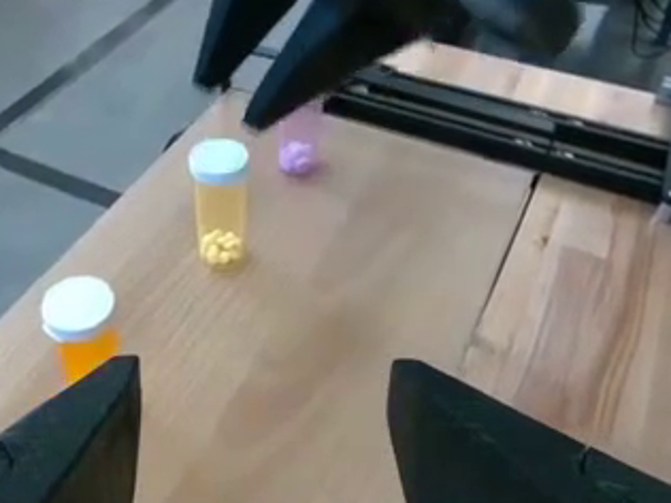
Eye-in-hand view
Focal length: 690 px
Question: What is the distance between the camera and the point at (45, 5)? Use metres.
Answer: I'd say 2.687 metres.

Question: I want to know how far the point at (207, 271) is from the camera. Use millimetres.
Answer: About 337 millimetres from the camera.

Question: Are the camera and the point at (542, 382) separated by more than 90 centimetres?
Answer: No

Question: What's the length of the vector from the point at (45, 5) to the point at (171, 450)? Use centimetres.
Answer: Approximately 288.0 centimetres.

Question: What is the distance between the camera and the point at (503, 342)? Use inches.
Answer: About 20.4 inches.

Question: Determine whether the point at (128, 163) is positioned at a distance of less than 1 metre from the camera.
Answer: No

